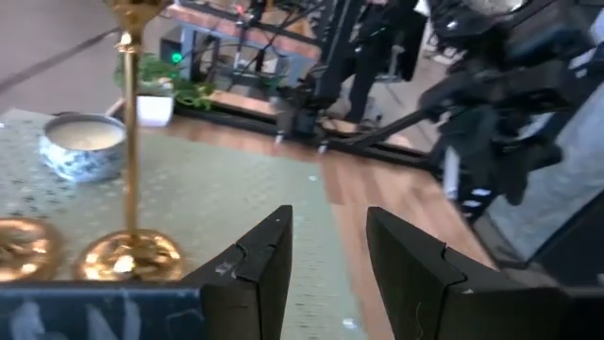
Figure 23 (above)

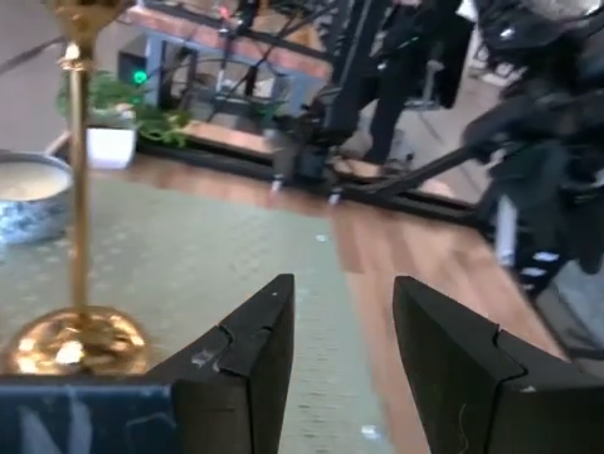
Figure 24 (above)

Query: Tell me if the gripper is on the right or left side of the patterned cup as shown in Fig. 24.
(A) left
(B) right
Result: B
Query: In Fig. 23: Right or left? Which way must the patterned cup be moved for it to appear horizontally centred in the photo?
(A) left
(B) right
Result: B
